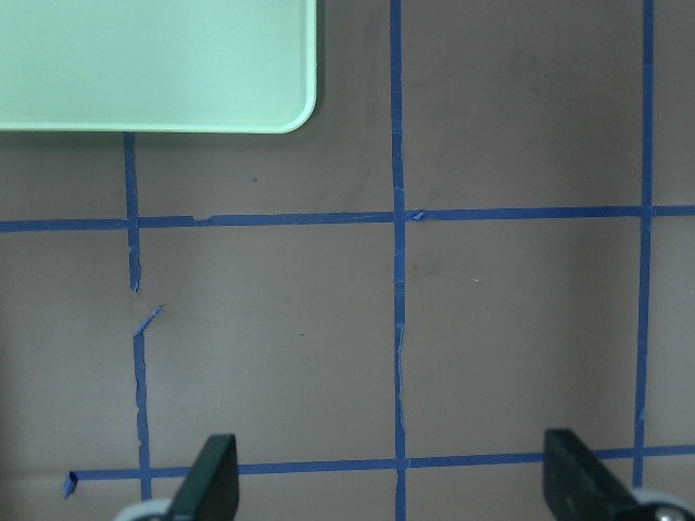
the point at [32, 266] → the point at [542, 398] length (inches) = 19.6
sensor-to-point at [516, 225] distance (inches) = 18.8
the point at [404, 168] camera depth (inches) = 18.5
